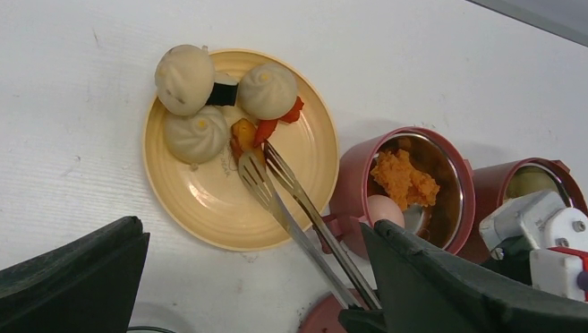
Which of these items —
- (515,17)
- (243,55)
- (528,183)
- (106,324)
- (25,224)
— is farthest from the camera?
(515,17)

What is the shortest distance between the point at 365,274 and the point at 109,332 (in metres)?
0.361

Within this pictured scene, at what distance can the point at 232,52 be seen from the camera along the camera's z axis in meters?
0.383

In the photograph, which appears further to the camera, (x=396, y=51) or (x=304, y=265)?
(x=396, y=51)

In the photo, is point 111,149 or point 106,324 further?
point 111,149

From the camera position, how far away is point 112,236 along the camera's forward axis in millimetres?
115

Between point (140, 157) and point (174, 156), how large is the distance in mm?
31

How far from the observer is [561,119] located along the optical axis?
62.8 cm

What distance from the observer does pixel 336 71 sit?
466mm

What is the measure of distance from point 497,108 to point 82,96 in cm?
53.3

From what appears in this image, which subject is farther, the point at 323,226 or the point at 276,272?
the point at 276,272

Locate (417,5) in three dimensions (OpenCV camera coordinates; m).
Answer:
(0.165, -0.215, 0.538)

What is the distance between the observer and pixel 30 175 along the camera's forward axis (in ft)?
1.038

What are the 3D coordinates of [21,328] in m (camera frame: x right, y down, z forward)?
(-0.054, 0.032, 0.072)

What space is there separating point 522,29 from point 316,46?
371 millimetres

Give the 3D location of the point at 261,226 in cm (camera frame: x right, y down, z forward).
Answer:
(-3.3, 6.1, 38.8)

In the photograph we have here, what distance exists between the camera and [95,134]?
0.344 meters

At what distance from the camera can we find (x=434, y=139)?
43.3cm

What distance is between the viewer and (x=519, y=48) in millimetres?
613

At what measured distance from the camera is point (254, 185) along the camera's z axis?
38.9 cm

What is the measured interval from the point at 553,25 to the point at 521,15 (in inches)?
3.03

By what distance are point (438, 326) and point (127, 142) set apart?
0.331 m

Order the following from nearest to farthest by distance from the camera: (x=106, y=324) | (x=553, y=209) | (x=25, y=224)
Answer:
1. (x=106, y=324)
2. (x=553, y=209)
3. (x=25, y=224)
